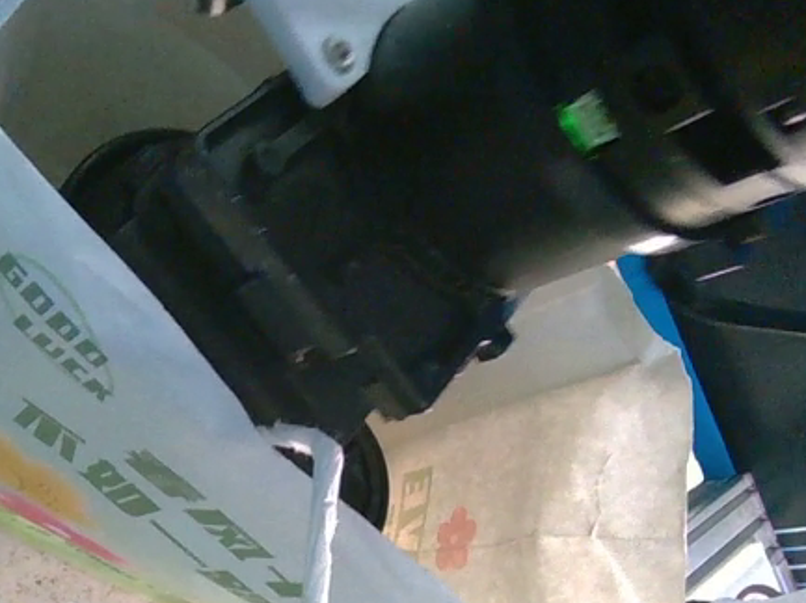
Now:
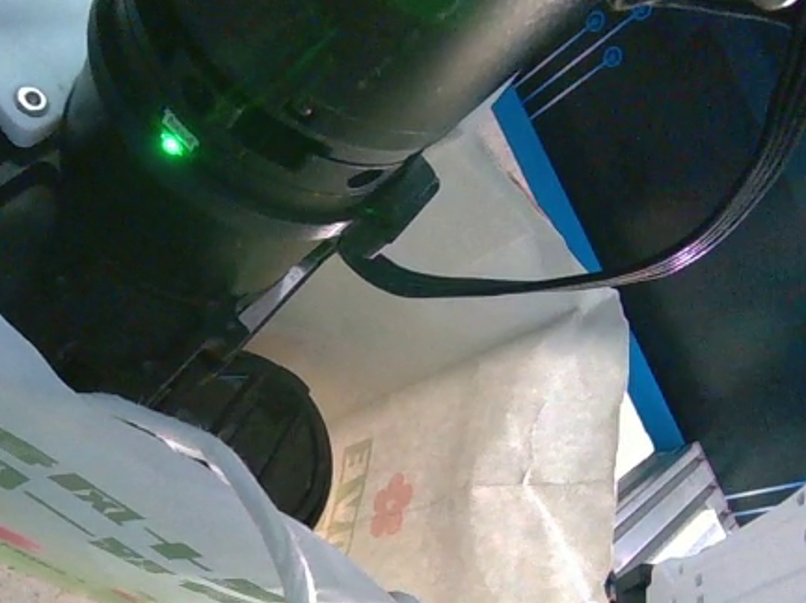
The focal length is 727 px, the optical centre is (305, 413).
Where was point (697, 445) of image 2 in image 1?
[748, 476]
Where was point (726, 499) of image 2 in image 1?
[775, 533]
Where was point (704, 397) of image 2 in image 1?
[759, 428]
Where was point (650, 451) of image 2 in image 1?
[700, 479]
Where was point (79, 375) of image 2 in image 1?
moved
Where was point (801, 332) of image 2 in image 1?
out of view
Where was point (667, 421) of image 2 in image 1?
[719, 450]
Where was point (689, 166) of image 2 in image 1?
hidden
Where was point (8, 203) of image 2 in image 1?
moved
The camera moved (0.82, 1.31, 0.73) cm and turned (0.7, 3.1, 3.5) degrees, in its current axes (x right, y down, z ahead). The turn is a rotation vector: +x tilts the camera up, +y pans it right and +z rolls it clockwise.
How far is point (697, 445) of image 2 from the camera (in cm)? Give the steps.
In image 1: (748, 476)
Lens distortion: small
With the camera's turn undone = (748, 476) rotated by (-0.7, -3.1, -3.5) degrees = (699, 458)
Disparity in y = 458 − 445 = 13 px
Pixels from centre = 458 − 413 = 45 px
Depth = (focal length × move down − pixels from centre × move ahead) / disparity = (727 × 1.31 − 45 × 0.73) / 13 = (952.37 − 32.85) / 13 = 919.52 / 13 = 70.7 cm
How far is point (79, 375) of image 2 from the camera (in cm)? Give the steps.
In image 1: it moved, so can't triangulate
Estimated depth ≈ 14.0 cm
